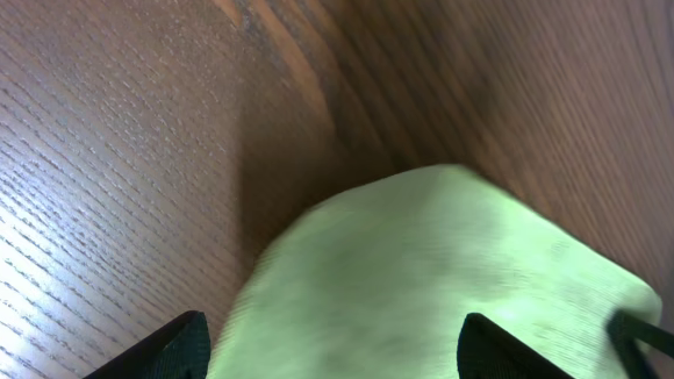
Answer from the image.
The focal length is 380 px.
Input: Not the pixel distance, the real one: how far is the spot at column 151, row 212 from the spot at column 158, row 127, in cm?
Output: 3.5cm.
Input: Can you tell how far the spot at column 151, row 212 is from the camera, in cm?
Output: 15.7cm.
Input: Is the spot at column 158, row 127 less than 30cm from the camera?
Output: Yes.
